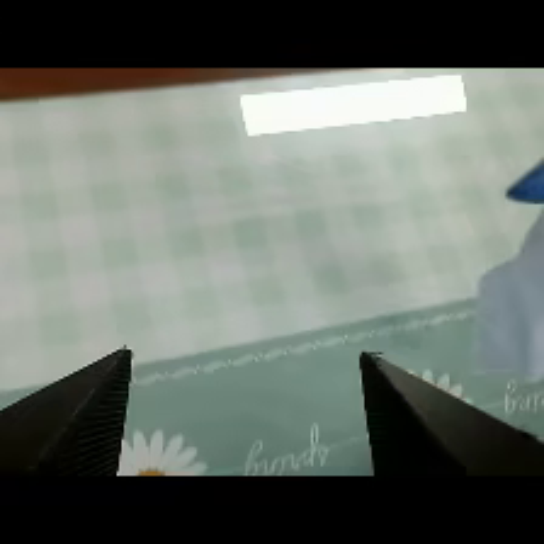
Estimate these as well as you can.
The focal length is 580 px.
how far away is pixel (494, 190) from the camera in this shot 76.0 cm
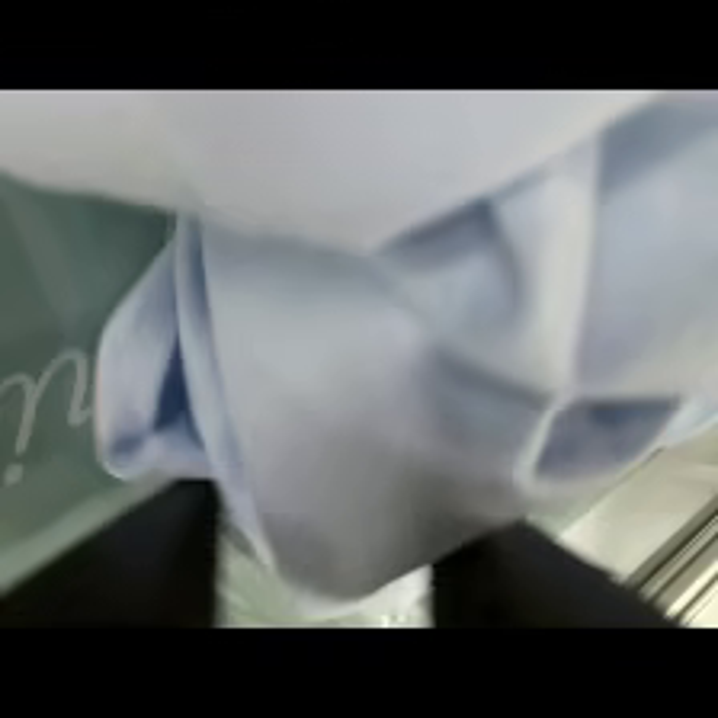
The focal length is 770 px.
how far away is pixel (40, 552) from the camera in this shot 15.6 cm
